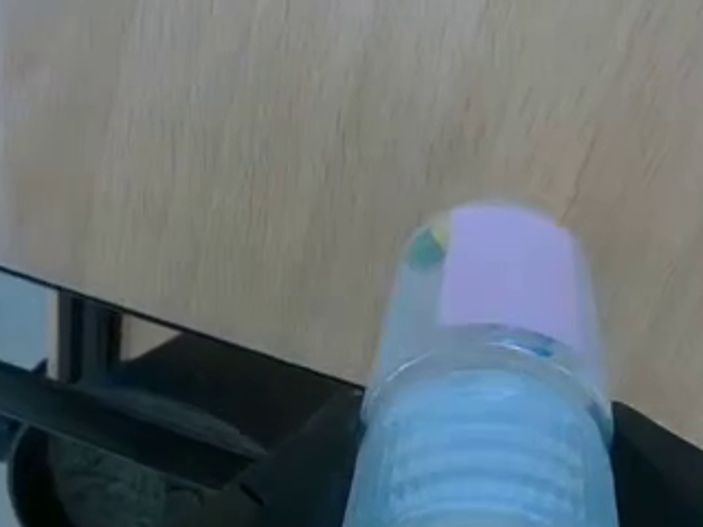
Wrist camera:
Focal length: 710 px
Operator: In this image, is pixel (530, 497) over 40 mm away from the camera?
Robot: yep
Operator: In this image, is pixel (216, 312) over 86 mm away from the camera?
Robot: yep
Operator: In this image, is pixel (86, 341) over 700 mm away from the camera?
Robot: nope
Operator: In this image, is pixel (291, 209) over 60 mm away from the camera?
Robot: yep
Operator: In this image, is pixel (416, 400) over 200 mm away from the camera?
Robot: nope
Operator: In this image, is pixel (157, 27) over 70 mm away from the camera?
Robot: yep
